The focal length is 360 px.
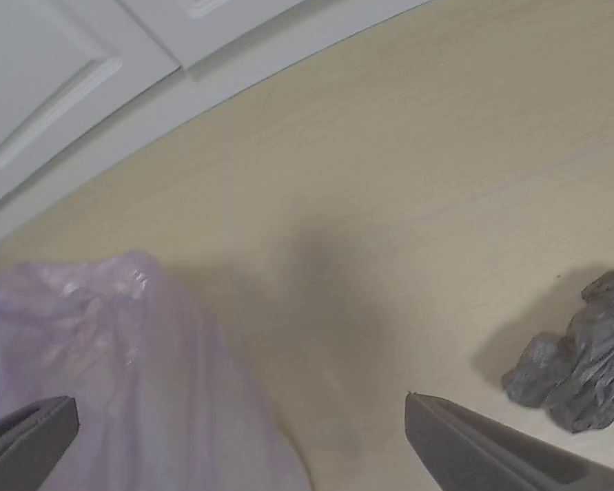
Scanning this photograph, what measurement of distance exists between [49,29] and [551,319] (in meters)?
0.537

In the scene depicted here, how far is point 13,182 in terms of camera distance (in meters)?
0.465

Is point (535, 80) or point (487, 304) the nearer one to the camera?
point (487, 304)

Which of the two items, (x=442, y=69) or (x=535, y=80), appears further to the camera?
(x=442, y=69)

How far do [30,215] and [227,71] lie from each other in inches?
19.71

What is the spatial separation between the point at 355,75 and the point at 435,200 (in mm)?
183

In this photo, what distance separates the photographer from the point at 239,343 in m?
0.324

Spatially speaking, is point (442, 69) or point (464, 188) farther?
point (442, 69)

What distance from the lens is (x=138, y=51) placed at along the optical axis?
1.137 feet

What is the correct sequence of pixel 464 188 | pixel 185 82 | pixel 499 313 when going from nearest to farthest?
1. pixel 499 313
2. pixel 464 188
3. pixel 185 82

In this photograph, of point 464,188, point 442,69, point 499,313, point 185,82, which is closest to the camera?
point 499,313

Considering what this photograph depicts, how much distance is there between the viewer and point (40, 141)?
414 millimetres

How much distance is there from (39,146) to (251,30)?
1.155 ft

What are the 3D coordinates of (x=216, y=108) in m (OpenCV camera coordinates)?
(-0.121, -0.190, 0.461)

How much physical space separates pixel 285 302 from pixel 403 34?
0.329m

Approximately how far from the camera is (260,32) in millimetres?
373

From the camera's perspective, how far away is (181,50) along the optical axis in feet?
1.180

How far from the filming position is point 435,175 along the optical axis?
0.309 m

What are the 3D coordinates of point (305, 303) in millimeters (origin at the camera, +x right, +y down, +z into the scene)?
(0, 51, 315)

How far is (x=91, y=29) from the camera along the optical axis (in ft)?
0.994

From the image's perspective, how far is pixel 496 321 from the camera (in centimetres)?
25.0

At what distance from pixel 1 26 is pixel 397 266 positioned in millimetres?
476

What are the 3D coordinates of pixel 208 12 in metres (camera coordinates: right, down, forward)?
(-0.096, -0.249, 0.327)
